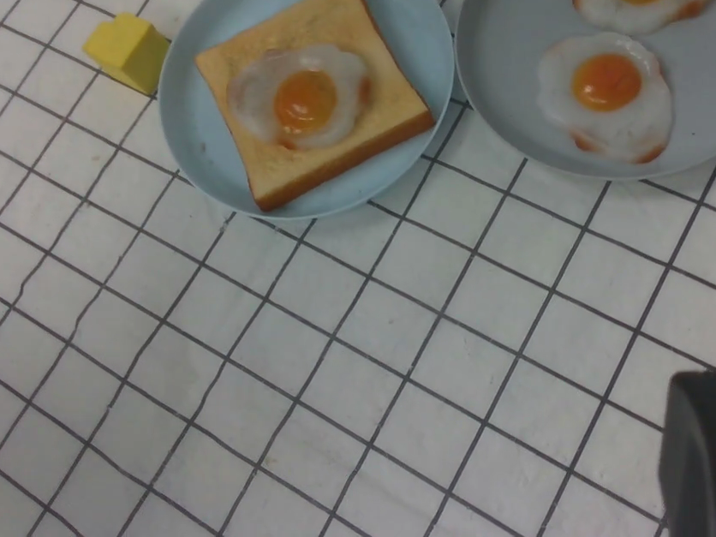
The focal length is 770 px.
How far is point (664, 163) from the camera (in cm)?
42.9
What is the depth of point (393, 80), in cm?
46.2
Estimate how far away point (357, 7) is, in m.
0.48
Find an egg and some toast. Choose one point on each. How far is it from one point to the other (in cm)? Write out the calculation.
Egg: pixel (605, 97), depth ≈ 44.2 cm
Toast: pixel (327, 20), depth ≈ 48.6 cm
Difference across the image ≈ 17.2 cm
Depth difference = 48.6 - 44.2 = 4.4 cm
Total distance = sqrt(difference across the image^2 + depth difference^2) = sqrt(17.2^2 + 4.4^2) = 17.8 cm
